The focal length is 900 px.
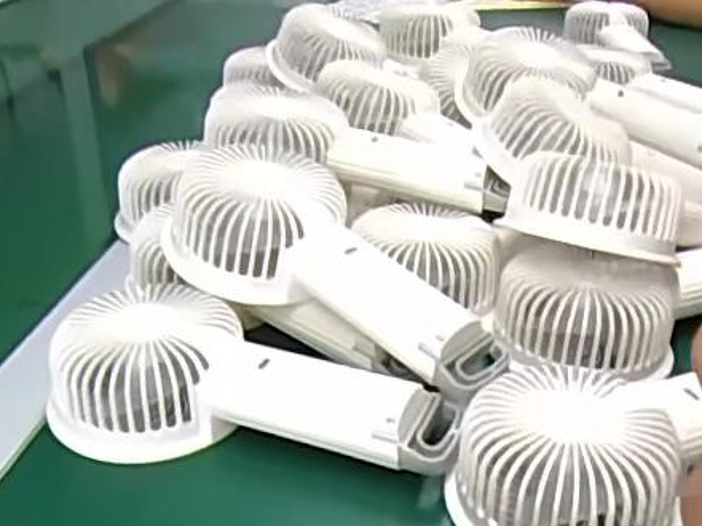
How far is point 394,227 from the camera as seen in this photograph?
465 millimetres

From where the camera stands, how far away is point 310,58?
66.4cm

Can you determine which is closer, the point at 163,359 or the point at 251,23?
the point at 163,359

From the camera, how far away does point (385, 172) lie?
479mm

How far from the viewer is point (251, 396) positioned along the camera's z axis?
366 mm

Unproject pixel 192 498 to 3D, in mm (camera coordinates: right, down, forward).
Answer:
(-62, 92, 357)

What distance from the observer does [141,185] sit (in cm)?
53.6

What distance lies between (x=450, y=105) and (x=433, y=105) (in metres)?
0.029

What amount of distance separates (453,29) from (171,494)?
42.4cm

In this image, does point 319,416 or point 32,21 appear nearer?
point 319,416

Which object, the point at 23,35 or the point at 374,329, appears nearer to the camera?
the point at 374,329

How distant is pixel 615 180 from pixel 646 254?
0.136 feet

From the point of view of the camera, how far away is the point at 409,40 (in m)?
0.691

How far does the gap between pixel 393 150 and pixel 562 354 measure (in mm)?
155

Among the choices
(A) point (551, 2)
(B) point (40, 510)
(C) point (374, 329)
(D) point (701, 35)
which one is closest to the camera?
(B) point (40, 510)

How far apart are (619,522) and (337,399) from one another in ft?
0.389

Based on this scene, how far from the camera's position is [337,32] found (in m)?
0.639

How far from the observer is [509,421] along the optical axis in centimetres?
33.4

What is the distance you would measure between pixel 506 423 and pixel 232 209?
0.523 ft

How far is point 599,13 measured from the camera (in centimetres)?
83.9

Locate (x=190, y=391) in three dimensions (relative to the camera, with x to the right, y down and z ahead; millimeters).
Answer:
(-66, 53, 375)

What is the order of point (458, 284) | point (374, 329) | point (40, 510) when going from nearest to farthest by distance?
point (40, 510) → point (374, 329) → point (458, 284)

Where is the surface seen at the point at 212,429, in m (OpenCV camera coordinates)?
(-0.057, 0.070, 0.380)
